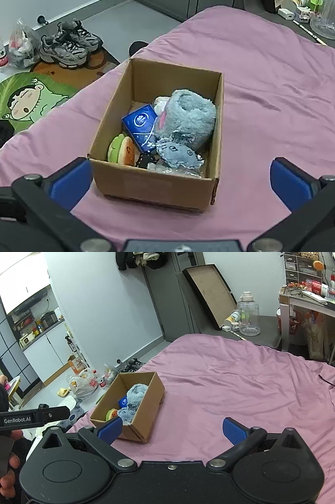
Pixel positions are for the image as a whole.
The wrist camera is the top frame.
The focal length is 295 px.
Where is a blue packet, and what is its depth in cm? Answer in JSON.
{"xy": [142, 123], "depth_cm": 44.5}
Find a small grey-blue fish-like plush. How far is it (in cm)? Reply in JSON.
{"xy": [179, 155], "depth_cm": 36.1}
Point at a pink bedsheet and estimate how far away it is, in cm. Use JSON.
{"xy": [303, 111], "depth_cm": 52.6}
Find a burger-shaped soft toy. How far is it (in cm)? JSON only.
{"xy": [124, 150], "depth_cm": 38.2}
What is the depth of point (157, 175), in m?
0.317
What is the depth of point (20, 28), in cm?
113.7
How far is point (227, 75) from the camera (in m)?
0.590
